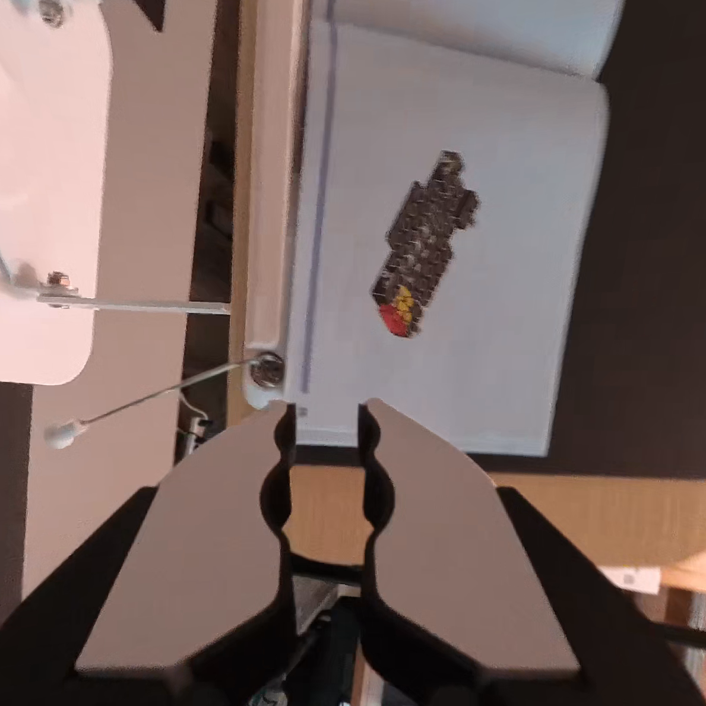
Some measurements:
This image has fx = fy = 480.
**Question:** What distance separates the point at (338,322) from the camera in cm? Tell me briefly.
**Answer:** Around 16.4 centimeters.

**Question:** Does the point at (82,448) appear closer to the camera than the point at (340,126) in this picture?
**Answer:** no

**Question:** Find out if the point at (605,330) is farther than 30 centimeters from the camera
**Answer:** no

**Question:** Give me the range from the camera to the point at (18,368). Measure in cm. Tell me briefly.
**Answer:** The camera is 24.8 centimeters from the point at (18,368).

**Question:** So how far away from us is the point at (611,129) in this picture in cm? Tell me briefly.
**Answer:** Depth: 19.2 centimeters.

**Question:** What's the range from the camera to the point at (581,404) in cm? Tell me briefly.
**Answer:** Roughly 19.1 centimeters.

